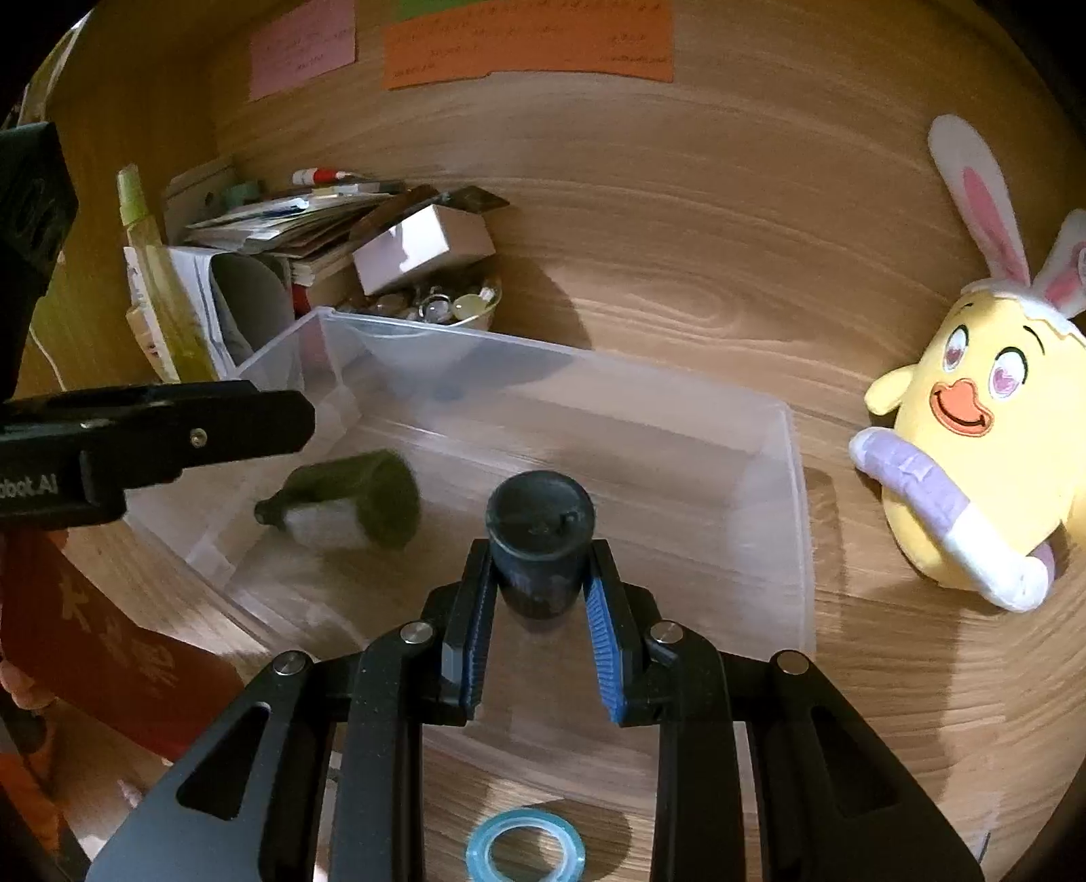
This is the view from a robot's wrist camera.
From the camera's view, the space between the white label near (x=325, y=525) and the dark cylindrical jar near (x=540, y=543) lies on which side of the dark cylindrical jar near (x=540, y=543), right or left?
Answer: Left
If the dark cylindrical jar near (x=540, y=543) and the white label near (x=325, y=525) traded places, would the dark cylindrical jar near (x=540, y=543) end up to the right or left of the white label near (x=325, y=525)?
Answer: Left
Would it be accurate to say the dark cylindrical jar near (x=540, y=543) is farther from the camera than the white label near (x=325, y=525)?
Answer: No
